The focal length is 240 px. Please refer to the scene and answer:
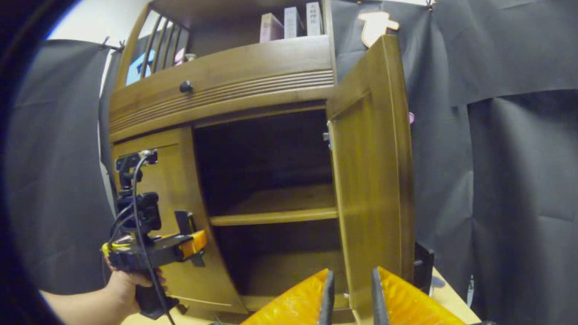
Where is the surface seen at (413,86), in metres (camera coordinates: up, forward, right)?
(0.406, 0.899, 0.532)

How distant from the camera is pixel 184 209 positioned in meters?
0.456

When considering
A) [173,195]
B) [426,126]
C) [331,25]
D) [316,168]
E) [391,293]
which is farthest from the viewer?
[426,126]

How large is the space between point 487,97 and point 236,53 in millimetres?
754

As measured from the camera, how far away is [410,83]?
2.948 ft

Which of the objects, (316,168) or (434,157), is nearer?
(316,168)

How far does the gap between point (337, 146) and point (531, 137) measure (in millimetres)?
568

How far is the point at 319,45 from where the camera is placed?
0.381 m

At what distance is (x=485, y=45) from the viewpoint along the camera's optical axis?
501mm

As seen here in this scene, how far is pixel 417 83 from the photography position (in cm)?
89.8

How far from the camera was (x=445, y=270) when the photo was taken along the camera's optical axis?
0.882 meters

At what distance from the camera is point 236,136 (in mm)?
734

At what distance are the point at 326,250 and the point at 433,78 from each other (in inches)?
37.86

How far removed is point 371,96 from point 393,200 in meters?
0.079

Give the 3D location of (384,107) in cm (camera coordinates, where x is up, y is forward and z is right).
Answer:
(3.6, 12.1, 5.2)

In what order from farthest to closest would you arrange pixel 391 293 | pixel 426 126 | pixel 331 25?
pixel 426 126, pixel 331 25, pixel 391 293

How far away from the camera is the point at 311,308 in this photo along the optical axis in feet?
0.291

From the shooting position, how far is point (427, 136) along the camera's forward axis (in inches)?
35.38

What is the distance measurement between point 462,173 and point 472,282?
65.6 cm

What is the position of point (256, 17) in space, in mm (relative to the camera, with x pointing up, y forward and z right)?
(626, 749, -173)

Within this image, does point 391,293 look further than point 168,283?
No

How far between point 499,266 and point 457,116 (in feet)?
2.491

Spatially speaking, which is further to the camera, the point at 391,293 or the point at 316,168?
the point at 316,168
